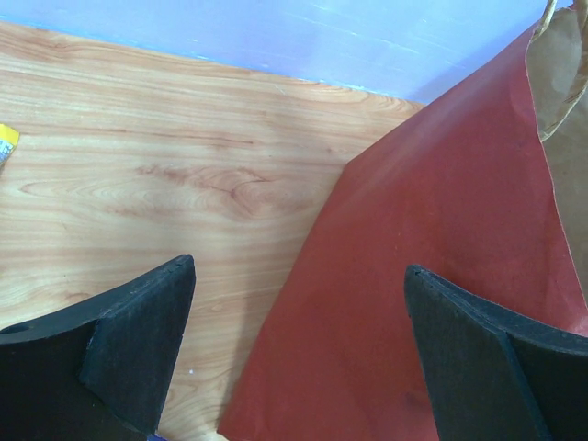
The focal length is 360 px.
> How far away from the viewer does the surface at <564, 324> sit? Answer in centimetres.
10.6
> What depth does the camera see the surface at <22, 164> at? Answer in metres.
0.272
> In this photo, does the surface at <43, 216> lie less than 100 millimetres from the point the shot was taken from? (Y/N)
N.
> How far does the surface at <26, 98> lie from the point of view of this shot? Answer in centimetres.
28.6
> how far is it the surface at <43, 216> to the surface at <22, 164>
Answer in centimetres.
4.4
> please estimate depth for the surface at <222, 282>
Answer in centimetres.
32.6
